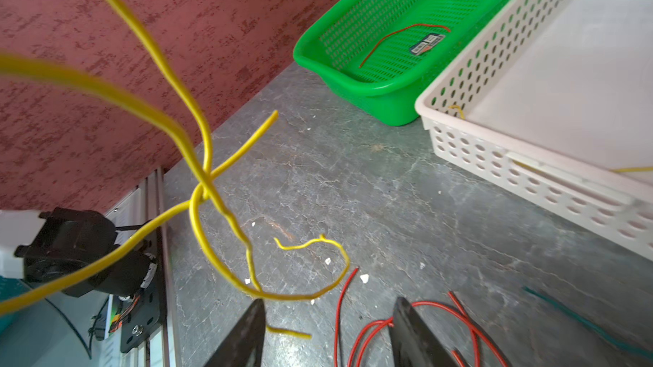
Checking alignment with the white slotted plastic basket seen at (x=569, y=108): does the arm go left or right?
[A] right [B] left
-> A
How far does the white slotted plastic basket lie from the point of view of this shot?
[A] 45 centimetres [B] 25 centimetres
-> B
